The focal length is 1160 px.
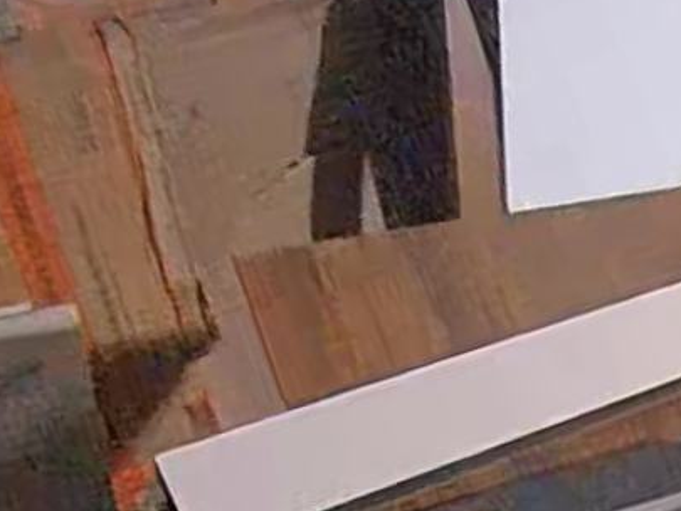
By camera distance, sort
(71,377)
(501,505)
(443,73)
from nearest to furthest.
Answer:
(501,505) < (71,377) < (443,73)

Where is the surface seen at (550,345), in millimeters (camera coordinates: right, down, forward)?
(124, 53, 678)

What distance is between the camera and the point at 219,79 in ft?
4.184

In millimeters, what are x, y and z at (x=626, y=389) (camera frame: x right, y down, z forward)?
(165, 77, 660)

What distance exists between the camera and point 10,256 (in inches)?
48.27

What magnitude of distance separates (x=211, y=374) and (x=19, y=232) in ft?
0.829

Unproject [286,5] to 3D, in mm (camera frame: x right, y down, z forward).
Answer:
(-57, -268, 1269)

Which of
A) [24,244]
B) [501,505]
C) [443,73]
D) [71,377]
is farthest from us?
[443,73]

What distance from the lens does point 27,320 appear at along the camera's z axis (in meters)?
1.001

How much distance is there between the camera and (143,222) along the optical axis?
1228mm

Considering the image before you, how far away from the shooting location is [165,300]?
126.2 cm

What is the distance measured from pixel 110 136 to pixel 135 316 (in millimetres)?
199

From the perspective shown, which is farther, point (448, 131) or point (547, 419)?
point (448, 131)

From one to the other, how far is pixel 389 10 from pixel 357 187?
212mm

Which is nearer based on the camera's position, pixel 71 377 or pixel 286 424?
pixel 286 424

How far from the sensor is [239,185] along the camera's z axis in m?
1.343

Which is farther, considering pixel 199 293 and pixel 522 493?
pixel 199 293

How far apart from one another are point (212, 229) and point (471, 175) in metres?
0.320

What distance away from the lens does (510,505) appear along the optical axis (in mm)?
590

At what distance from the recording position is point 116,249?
1236 millimetres

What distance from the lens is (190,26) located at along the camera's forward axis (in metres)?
1.234

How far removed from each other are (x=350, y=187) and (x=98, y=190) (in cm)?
31.2

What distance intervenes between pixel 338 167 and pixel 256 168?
0.097 meters
